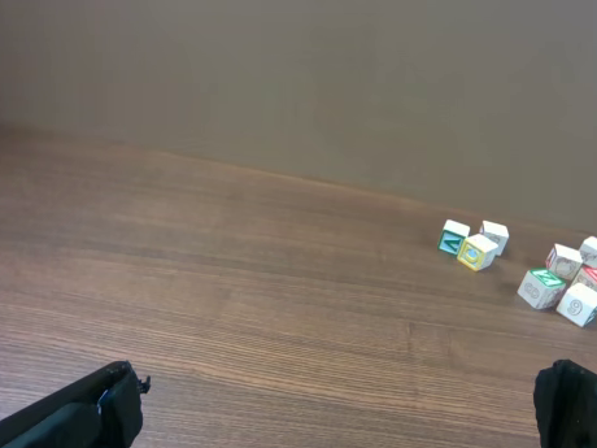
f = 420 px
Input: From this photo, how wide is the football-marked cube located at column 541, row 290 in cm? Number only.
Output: 4.0
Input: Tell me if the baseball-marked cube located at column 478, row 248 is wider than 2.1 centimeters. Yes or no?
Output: yes
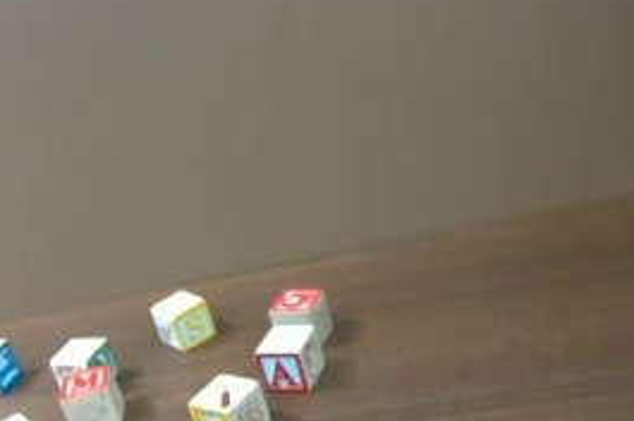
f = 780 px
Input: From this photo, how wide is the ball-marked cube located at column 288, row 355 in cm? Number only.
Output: 3.9
